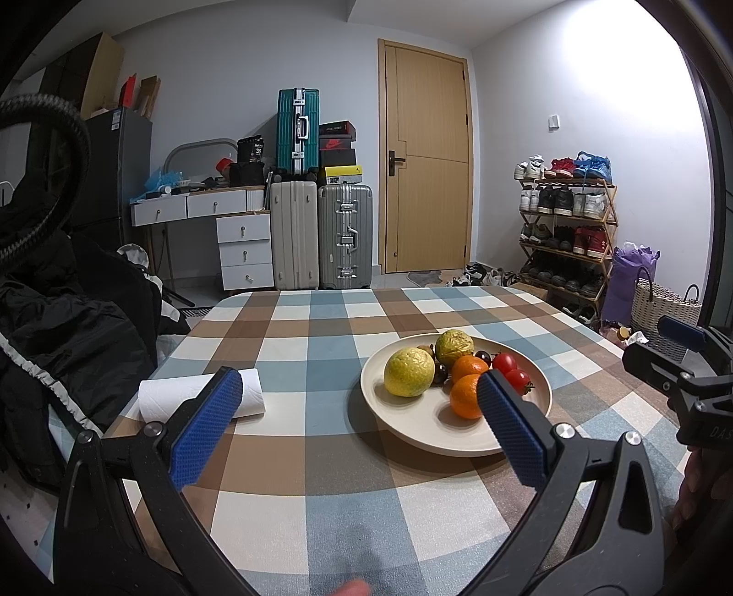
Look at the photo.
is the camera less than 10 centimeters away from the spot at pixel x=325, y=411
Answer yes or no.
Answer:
No
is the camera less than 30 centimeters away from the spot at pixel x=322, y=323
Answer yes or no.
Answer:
No
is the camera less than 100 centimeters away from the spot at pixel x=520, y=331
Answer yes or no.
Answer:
Yes
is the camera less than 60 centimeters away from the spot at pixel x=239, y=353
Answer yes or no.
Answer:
Yes
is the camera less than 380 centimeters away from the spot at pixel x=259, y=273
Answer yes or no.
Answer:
Yes
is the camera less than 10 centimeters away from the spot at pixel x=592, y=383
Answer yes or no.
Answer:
No
